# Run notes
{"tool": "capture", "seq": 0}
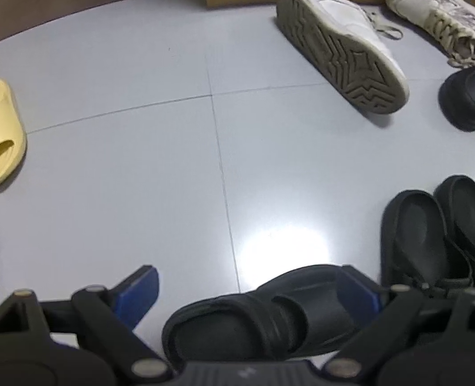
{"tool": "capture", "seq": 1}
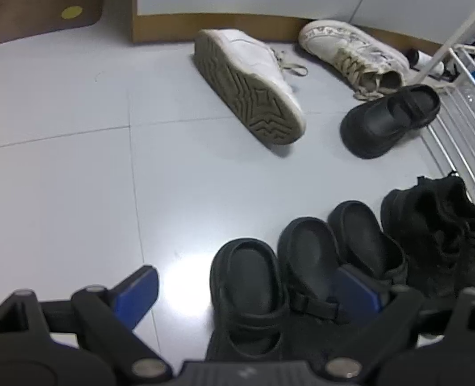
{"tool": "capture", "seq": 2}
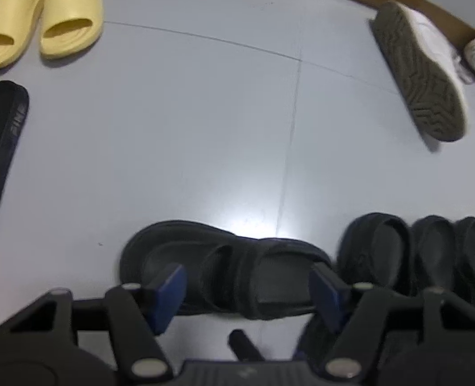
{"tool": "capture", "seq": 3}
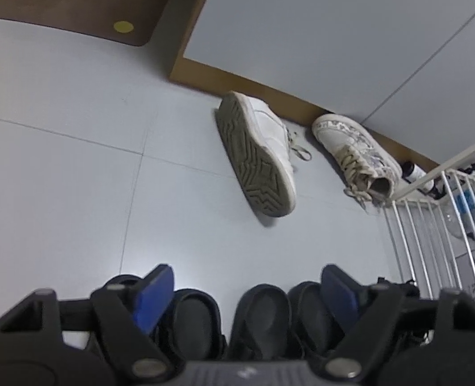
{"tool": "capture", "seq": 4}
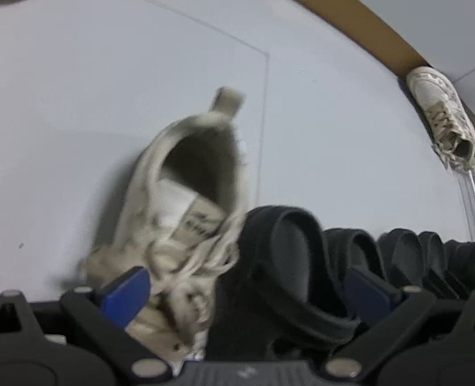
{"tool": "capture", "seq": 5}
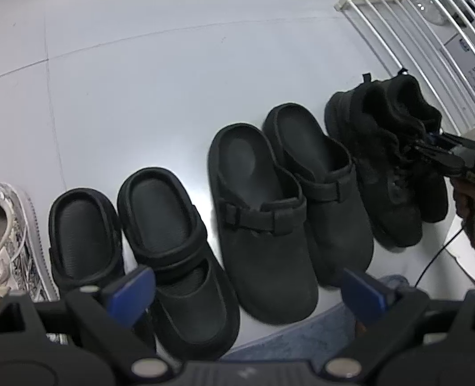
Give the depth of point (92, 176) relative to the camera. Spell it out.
Four hundred forty-four millimetres.

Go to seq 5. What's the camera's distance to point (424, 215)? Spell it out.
Five hundred twenty-three millimetres.

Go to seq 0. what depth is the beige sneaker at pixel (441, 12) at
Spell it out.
Four hundred eighty-seven millimetres.

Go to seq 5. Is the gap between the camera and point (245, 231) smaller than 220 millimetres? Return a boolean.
False

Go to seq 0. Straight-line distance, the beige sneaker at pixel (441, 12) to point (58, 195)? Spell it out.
Seven hundred sixty-eight millimetres.

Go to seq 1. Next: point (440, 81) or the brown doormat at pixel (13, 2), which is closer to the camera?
The brown doormat at pixel (13, 2).

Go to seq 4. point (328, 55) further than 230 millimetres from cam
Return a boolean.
True

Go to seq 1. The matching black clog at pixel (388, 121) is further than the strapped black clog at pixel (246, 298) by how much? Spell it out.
One hundred fifty-seven millimetres.

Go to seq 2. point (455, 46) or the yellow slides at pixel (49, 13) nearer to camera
The yellow slides at pixel (49, 13).

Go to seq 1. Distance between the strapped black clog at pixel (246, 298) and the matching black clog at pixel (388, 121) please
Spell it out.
Four hundred twenty-four millimetres.

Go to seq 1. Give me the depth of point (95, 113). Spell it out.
Five hundred fifty millimetres.

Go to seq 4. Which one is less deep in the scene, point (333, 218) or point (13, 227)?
Point (13, 227).

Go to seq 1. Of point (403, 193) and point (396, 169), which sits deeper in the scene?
Point (396, 169).

